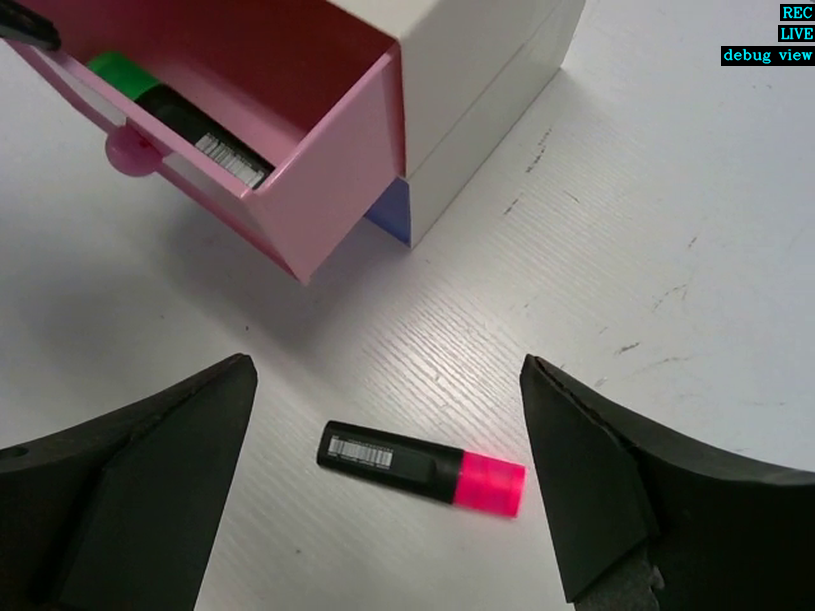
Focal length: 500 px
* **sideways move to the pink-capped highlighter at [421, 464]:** 1.3 cm right
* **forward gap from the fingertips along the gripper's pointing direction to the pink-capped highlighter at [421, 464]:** 1.7 cm
